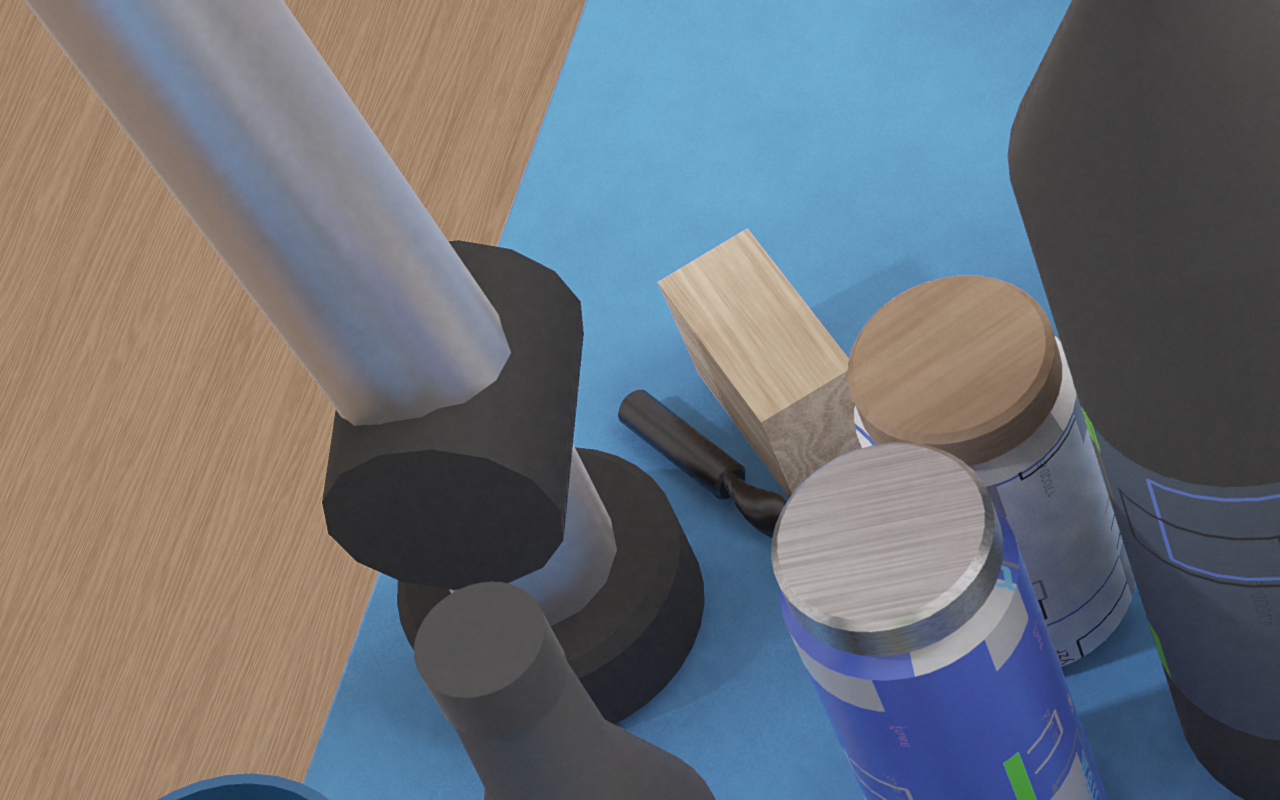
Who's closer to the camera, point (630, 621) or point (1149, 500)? Point (1149, 500).
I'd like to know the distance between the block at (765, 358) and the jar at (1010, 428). 0.137 m.
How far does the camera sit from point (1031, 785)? 0.936 m.
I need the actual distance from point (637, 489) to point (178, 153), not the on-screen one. 0.227 m.
